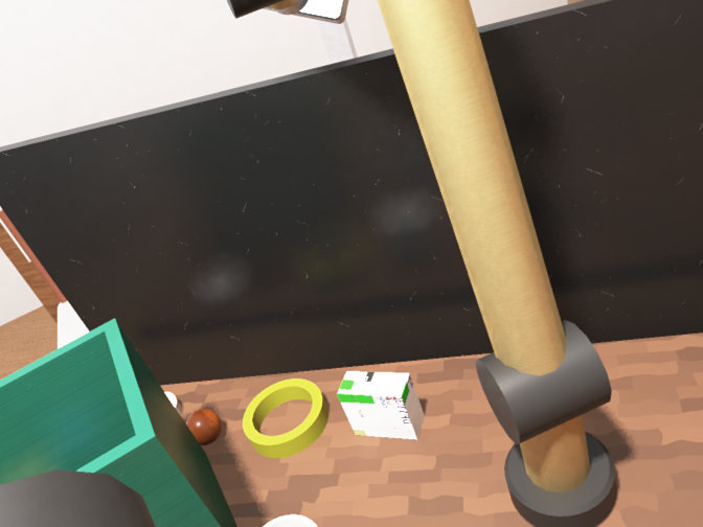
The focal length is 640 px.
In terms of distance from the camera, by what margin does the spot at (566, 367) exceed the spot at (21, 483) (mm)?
211
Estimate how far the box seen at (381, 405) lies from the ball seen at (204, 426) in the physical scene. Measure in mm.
227
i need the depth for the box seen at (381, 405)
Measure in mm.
674
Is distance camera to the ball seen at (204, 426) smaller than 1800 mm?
Yes
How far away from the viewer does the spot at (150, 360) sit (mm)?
985
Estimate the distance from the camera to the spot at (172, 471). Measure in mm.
513
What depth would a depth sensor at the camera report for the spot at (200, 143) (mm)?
736
